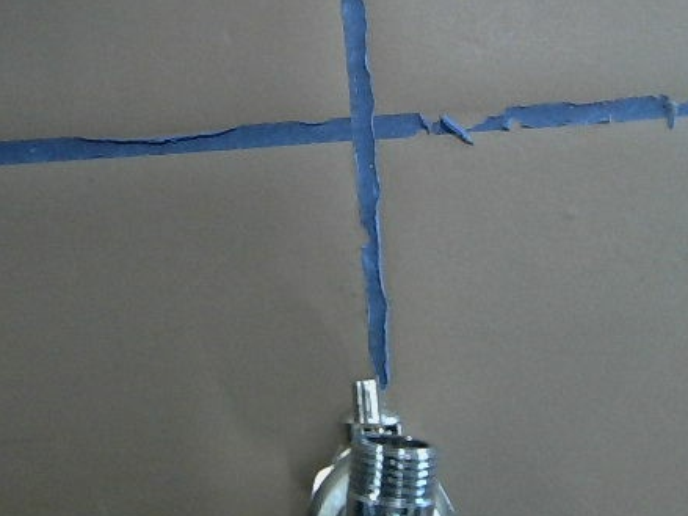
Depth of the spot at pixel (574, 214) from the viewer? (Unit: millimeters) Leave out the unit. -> 296
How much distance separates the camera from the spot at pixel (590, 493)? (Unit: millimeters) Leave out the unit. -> 289
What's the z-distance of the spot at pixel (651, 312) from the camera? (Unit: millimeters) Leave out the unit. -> 294
